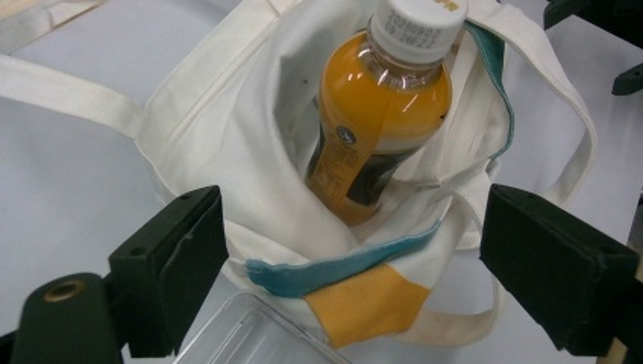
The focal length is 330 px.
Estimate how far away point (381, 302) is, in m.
0.15
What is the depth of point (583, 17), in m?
0.40
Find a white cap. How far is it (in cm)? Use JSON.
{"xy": [416, 26], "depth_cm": 10.4}
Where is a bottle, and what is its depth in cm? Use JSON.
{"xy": [384, 87], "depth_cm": 12.6}
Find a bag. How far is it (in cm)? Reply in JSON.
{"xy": [260, 88], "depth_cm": 18.5}
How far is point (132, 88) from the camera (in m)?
0.27
